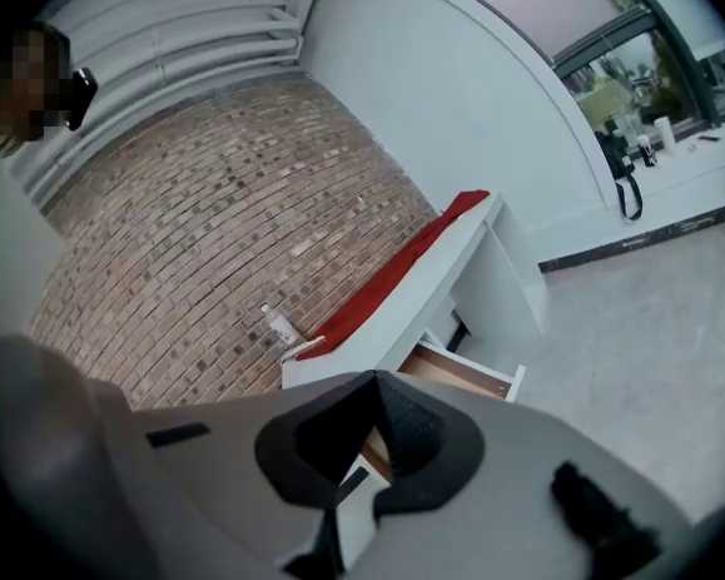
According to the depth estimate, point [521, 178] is 770 mm from the camera.
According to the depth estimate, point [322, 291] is 928 mm from the camera.
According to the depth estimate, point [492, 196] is 602 mm from the camera.
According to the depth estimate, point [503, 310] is 813 mm from the camera.
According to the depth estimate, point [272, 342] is 800 mm from the camera.
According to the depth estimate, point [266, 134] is 898 mm from the camera.
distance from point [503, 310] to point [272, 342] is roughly 1128 mm
